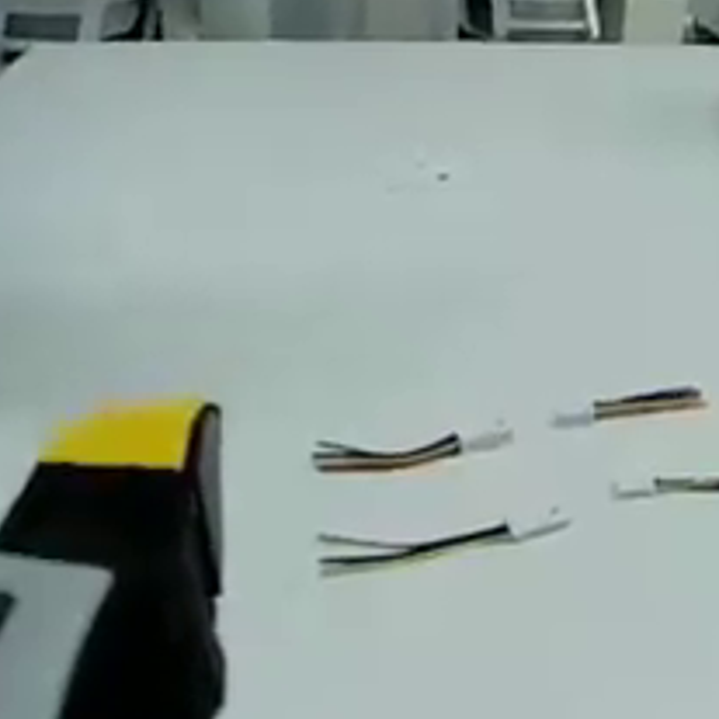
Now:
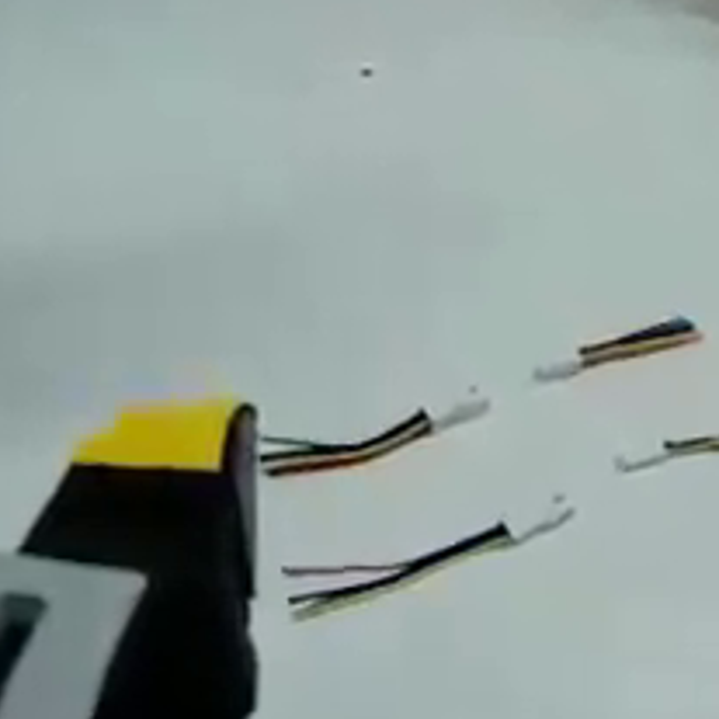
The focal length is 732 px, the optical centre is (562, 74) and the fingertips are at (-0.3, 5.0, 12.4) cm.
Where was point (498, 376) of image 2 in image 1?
[522, 415]
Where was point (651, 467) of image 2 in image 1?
[645, 497]
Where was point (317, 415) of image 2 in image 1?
[355, 429]
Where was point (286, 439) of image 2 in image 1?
[329, 443]
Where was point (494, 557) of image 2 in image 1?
[496, 549]
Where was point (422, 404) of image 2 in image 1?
[454, 429]
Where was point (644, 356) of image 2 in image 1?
[653, 413]
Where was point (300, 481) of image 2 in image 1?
[340, 478]
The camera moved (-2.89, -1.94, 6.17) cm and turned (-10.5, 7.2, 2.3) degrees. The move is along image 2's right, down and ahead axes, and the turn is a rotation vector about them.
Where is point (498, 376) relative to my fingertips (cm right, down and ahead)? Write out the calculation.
In image 1: (522, 415)
Lens distortion: too large to triangulate
Depth: about 28.4 cm
Right of the camera: about -2.7 cm
Down from the camera: about 12.5 cm
From the fingertips = (right, down, depth) - fingertips = (-2.7, 12.5, 28.4) - (-0.3, 5.0, 12.4) = (-2.4, 7.5, 16.0) cm
Between the fingers? no
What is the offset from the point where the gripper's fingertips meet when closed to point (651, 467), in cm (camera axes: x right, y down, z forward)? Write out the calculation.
In image 1: (645, 497)
Lens distortion: too large to triangulate
Depth: about 24.5 cm
Right of the camera: about 3.3 cm
Down from the camera: about 14.7 cm
From the fingertips = (right, down, depth) - fingertips = (3.3, 14.7, 24.5) - (-0.3, 5.0, 12.4) = (3.6, 9.7, 12.1) cm
Between the fingers? no
